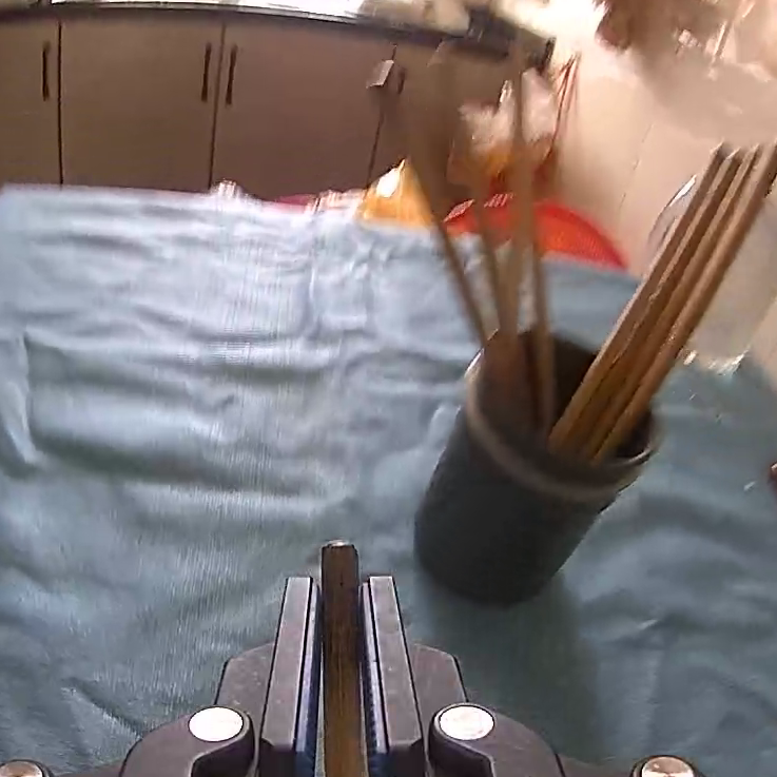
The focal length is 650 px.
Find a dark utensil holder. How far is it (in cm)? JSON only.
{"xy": [506, 508], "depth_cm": 24.5}
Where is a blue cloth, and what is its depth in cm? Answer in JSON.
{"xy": [61, 489], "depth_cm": 29.0}
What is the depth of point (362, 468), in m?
0.337
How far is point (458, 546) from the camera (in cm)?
27.4
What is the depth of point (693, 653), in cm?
28.1
